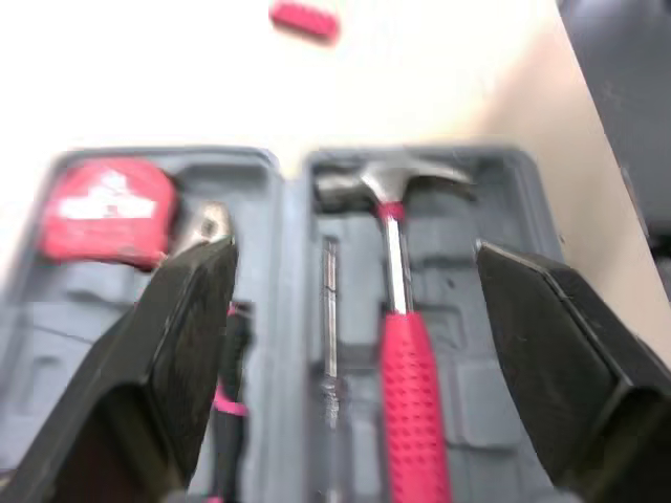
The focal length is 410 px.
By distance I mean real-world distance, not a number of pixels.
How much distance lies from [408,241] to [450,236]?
0.022 meters

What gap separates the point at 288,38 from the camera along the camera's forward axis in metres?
0.306

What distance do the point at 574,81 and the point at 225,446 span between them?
315 mm

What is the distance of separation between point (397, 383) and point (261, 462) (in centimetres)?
6.3

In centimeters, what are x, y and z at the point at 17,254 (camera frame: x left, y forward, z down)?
(15.7, 20.1, 0.1)

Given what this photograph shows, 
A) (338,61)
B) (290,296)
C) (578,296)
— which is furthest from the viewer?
(338,61)

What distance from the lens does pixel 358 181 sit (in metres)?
0.201

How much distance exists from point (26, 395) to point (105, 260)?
0.068m

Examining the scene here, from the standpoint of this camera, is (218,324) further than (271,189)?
No

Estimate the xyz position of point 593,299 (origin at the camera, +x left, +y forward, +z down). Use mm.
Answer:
(-41, 65, 8)

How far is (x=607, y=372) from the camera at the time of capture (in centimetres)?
5.7

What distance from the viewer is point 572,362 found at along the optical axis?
0.063 m

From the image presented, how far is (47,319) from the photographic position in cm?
19.1

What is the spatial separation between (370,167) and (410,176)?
0.80 inches

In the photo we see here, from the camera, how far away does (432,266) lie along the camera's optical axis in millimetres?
202

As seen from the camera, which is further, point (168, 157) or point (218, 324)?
point (168, 157)

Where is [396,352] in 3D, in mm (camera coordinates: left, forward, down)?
(-25, 173, 42)

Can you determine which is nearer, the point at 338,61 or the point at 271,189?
the point at 271,189

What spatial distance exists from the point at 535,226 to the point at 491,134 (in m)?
0.093

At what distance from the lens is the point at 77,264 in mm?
190

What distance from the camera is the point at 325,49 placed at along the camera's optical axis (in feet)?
0.976

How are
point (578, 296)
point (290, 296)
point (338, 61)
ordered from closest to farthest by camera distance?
point (578, 296), point (290, 296), point (338, 61)

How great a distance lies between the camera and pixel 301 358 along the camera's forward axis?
0.547 feet
